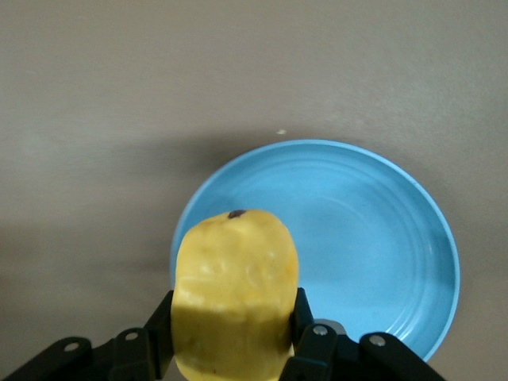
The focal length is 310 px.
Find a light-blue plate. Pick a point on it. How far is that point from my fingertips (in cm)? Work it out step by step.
Where the fingertips would meet: pixel (235, 303), depth ≈ 16.4 cm
Light-blue plate: pixel (373, 237), depth ≈ 21.8 cm
Forward = object depth − fingertip depth = 21.8 − 16.4 = 5.4 cm
Right of the fingertips ≈ 9.4 cm
Down from the fingertips ≈ -2.7 cm
Distance = √(forward² + right² + down²) = √(5.4² + 9.4² + (-2.7)²) = 11.2 cm
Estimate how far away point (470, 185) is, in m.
0.206
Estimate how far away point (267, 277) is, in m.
0.122
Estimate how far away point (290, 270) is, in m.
0.130
